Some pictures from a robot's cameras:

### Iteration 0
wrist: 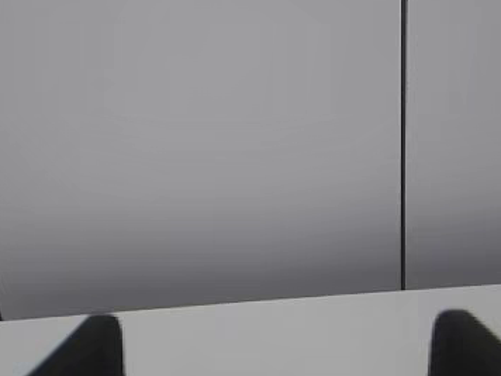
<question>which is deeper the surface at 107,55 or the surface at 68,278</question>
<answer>The surface at 68,278</answer>

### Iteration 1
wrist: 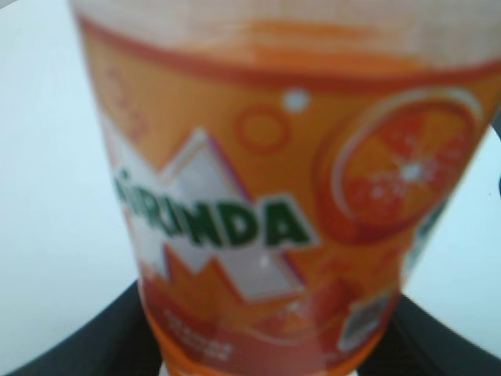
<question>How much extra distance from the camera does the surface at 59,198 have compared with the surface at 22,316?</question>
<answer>~2.3 inches</answer>
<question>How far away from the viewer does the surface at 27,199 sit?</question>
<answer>~9.8 inches</answer>
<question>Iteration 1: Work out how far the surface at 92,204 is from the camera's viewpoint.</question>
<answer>~9.8 inches</answer>
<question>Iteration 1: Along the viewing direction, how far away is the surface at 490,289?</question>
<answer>~8.4 inches</answer>
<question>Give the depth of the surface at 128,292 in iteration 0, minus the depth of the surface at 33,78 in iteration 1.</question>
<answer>13.4 inches</answer>
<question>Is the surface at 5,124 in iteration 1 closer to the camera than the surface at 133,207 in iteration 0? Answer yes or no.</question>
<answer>Yes</answer>
